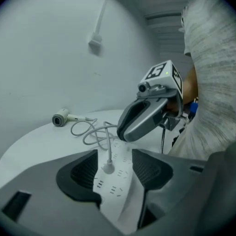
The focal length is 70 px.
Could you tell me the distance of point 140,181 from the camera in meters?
0.074

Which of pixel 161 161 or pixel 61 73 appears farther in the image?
pixel 61 73

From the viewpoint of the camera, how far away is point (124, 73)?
0.685m

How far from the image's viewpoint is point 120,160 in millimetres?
169

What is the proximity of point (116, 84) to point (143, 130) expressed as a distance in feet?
2.166

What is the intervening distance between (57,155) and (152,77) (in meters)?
0.345

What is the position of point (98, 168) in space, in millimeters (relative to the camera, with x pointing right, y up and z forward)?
(-45, -120, 140)

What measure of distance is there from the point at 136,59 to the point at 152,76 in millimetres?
943

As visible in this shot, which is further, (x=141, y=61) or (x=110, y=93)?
(x=141, y=61)

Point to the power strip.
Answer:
(115, 190)

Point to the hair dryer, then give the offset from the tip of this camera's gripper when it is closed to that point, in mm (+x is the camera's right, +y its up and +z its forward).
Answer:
(62,119), offset (-288, 44, 184)

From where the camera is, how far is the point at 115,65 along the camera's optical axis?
0.564 m

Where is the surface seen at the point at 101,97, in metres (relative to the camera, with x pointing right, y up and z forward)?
(-0.141, 0.181, 0.576)

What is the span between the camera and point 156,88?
0.394ft

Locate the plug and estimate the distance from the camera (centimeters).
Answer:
[108, 167], 13.8 centimeters

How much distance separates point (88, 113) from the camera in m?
0.519

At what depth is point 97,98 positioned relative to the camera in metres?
0.554

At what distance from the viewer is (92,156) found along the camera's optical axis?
0.078 m

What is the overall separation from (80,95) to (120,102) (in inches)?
17.27

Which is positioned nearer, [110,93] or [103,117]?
[103,117]
